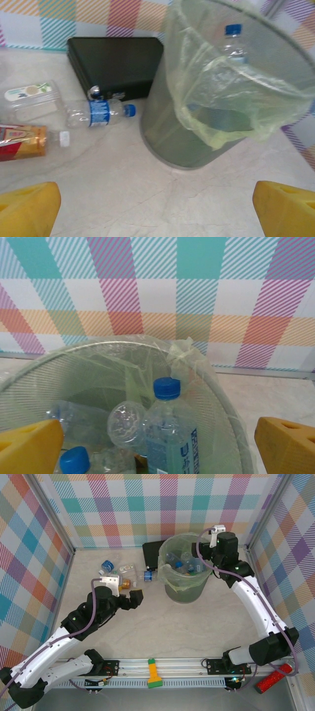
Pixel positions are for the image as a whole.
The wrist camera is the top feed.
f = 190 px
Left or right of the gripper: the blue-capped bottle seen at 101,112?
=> The side of the gripper that the blue-capped bottle seen at 101,112 is on is the left.
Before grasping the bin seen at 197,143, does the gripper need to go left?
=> No
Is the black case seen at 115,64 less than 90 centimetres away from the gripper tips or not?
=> Yes
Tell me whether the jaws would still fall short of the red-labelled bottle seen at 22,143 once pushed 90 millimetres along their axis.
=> Yes
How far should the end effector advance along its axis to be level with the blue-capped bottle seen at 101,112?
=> The approach-axis offset between the TCP and the blue-capped bottle seen at 101,112 is 30.2 centimetres.
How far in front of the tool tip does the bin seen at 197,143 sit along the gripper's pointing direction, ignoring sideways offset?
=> Along the tool axis, the bin seen at 197,143 sits beyond the tool tip by 22.4 centimetres.
